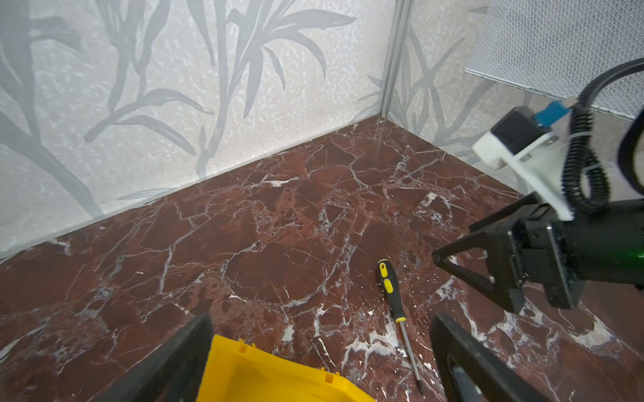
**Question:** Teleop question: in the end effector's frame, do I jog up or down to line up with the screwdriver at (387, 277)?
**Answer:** Move the gripper down.

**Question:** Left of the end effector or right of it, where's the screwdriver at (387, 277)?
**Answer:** Right, no doubt.

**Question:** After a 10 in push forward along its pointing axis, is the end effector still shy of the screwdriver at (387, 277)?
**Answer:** nope

